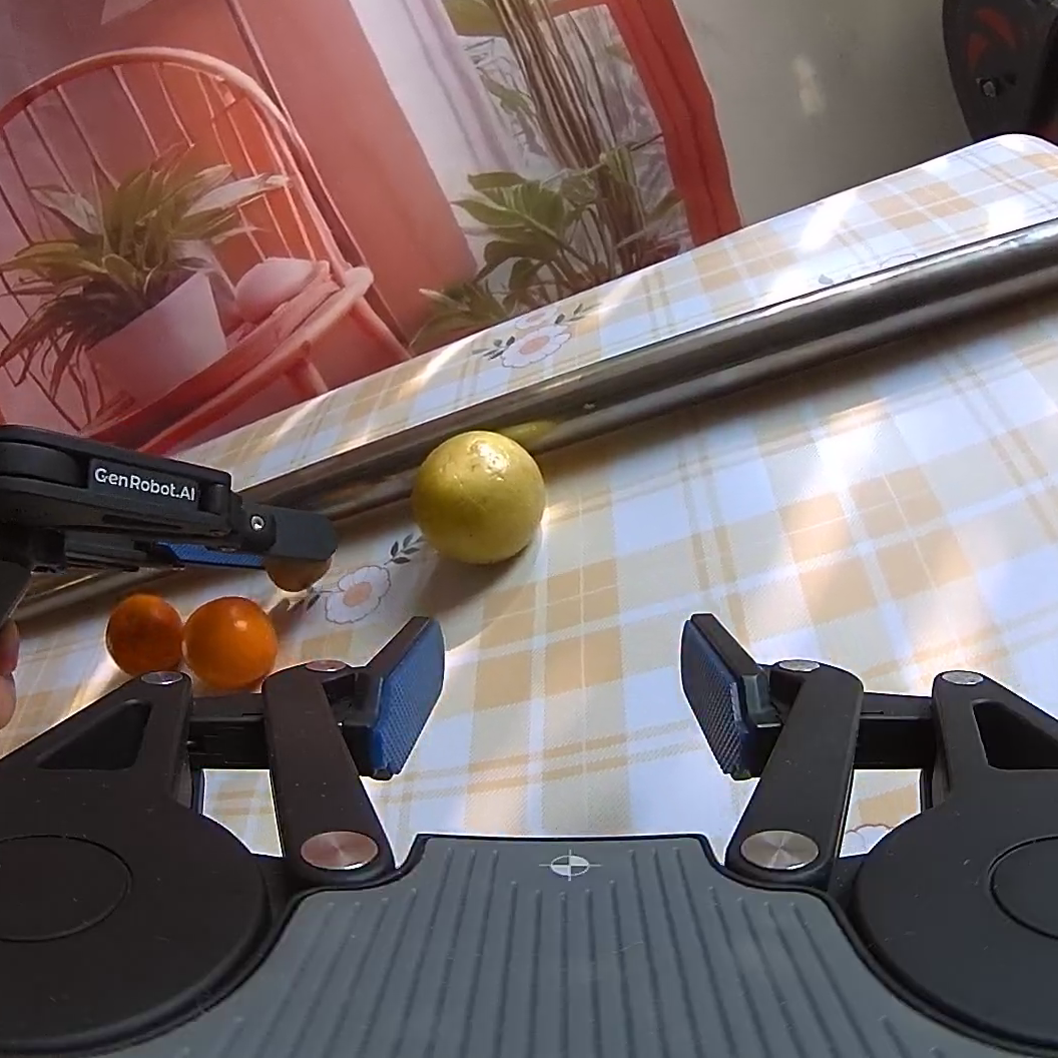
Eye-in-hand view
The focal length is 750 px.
- Which direction, left or right as seen by the camera, moves the large yellow fruit at (475, 490) horizontally farther from the orange at (230, 643)?
= right
- Sweeping your eyes across from the left edge, would the orange at (230, 643) be seen before or after the midpoint?
= before
